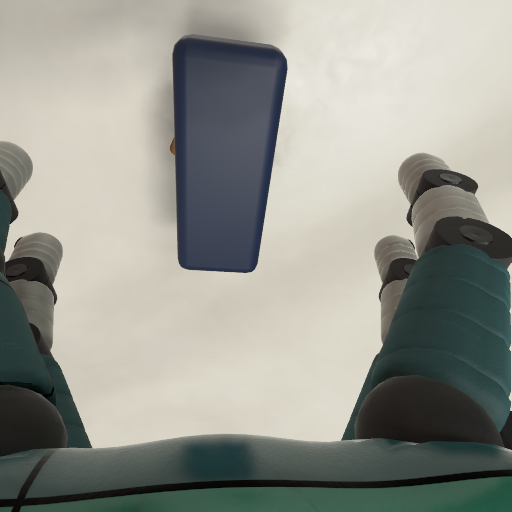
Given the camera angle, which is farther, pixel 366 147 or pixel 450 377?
pixel 366 147

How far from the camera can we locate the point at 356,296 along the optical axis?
1.724 ft

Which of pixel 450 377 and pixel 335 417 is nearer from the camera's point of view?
pixel 450 377

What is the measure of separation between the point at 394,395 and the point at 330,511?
0.022 m

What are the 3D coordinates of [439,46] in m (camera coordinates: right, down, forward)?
(0.177, -0.202, 0.326)

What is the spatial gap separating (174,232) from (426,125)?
32.1cm

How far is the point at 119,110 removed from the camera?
1.129 ft

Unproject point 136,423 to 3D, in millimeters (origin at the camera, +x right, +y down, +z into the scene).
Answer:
(-255, 357, 720)

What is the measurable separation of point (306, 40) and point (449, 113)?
175 mm

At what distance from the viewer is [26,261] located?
120 mm

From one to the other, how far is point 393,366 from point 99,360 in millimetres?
630

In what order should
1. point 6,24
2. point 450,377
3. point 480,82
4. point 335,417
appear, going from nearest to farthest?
1. point 450,377
2. point 6,24
3. point 480,82
4. point 335,417

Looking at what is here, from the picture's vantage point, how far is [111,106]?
0.341m

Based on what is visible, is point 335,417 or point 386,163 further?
point 335,417

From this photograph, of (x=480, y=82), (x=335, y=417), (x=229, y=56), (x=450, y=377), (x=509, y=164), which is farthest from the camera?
(x=335, y=417)

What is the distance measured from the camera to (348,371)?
64.7cm

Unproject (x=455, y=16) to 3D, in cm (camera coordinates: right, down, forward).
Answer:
(18.4, -22.1, 31.2)

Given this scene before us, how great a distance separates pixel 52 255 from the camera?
13.0 centimetres

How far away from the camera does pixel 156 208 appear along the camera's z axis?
414mm

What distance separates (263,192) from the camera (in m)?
0.303

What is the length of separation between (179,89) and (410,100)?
246 mm

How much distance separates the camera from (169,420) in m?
0.720

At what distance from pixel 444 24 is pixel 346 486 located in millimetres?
406
